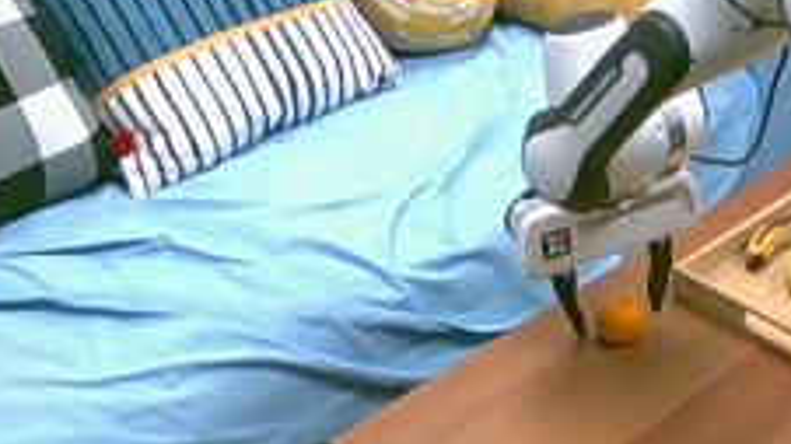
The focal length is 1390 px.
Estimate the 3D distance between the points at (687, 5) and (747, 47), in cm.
5.6
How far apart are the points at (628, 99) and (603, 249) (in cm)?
31.9
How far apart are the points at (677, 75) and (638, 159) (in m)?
0.156
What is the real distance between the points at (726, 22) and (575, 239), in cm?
39.5
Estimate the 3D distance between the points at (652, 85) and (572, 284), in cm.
37.8
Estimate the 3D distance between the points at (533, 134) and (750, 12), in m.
0.259
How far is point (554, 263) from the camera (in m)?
1.399
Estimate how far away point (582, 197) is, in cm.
120.8
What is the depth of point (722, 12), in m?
1.048
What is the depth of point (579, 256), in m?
1.407
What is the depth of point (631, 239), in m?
1.423
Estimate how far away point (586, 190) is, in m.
1.201
